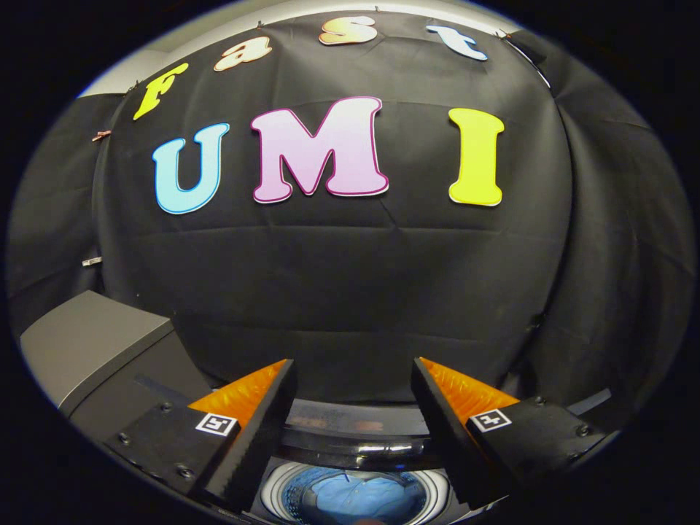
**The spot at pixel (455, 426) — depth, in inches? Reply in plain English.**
I'd estimate 2.4 in.

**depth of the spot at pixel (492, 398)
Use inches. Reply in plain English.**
I'd say 3.0 in.

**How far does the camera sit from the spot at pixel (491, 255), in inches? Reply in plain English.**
I'd say 22.8 in.

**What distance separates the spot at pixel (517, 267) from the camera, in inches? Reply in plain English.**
Close to 22.8 in.

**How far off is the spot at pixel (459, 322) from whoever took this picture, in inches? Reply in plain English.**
I'd estimate 25.4 in.

